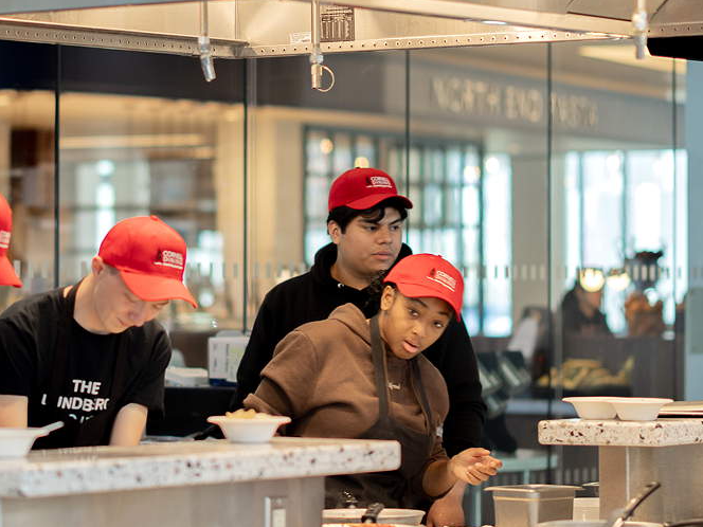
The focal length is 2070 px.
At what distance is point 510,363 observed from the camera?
9637mm

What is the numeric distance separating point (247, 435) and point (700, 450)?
1.38 meters

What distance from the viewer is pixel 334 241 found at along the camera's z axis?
6.08m

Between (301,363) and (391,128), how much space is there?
179 inches

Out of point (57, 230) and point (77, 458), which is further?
point (57, 230)

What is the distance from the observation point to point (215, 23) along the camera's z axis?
505 cm

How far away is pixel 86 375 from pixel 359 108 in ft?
15.2

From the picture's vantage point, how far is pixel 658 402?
15.8ft

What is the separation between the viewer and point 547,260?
982cm

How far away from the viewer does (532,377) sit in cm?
970

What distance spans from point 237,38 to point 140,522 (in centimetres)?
189

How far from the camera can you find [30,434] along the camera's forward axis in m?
3.47

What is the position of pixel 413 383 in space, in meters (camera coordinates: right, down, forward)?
(0.15, 0.30, 5.17)

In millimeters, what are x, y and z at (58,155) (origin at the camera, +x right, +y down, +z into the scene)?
(-1175, -435, 8268)

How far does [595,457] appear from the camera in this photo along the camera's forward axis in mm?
10493

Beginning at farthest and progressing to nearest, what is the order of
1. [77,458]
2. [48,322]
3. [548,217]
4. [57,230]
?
[548,217] → [57,230] → [48,322] → [77,458]

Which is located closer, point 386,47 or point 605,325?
point 386,47

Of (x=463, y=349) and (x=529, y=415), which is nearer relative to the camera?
(x=463, y=349)

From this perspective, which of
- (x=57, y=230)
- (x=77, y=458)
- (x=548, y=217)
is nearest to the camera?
(x=77, y=458)

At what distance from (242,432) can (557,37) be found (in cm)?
155

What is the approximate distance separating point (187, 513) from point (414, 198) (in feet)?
19.3

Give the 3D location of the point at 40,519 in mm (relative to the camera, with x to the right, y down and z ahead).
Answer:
(-510, 420, 3393)

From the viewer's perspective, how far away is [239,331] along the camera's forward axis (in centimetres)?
846
